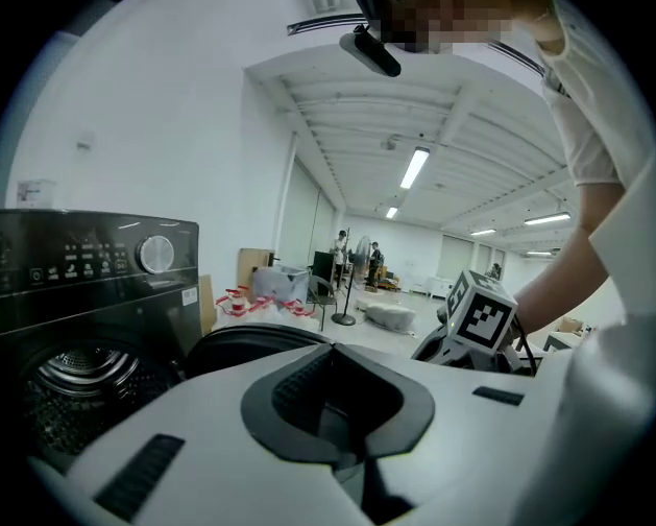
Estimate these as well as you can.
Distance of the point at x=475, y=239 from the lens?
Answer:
15.0 ft.
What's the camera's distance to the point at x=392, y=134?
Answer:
5.9 ft.
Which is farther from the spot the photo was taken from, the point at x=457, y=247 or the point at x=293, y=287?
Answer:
The point at x=457, y=247.
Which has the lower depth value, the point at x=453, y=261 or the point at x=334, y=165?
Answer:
The point at x=334, y=165.
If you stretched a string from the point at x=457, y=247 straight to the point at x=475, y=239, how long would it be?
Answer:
2.9 ft.
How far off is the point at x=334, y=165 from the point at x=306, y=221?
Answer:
4.6 ft.
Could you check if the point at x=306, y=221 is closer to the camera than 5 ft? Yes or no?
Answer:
No.
